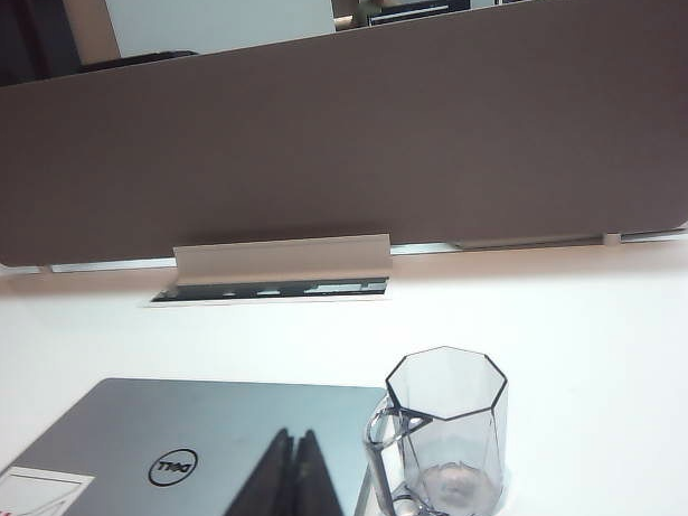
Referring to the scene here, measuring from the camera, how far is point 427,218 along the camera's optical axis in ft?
2.503

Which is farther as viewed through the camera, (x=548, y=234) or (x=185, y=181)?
(x=185, y=181)

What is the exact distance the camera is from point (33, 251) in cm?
96.0

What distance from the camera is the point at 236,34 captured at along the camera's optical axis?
2390mm

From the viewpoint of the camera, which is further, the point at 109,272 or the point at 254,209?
the point at 109,272

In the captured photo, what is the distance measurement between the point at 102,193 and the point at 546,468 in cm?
78.1

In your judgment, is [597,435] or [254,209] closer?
[597,435]

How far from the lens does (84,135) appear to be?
2.688ft

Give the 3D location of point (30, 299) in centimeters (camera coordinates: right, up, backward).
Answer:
(-53.3, -7.0, -87.3)

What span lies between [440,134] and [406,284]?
212 mm

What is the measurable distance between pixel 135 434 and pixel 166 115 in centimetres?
49.2

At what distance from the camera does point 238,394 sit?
19.71 inches

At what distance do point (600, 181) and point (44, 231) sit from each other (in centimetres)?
92.4

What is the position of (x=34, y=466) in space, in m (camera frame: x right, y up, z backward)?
(-0.271, -0.182, -0.448)

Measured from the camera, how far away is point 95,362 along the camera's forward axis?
64.3 cm

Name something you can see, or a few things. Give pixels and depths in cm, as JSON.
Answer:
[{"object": "closed laptop", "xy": [182, 444], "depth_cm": 44.6}, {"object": "counter", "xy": [585, 343], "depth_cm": 53.0}, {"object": "partition", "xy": [339, 142], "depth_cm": 73.3}]

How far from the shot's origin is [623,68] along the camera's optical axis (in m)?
0.619

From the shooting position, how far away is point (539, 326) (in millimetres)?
571
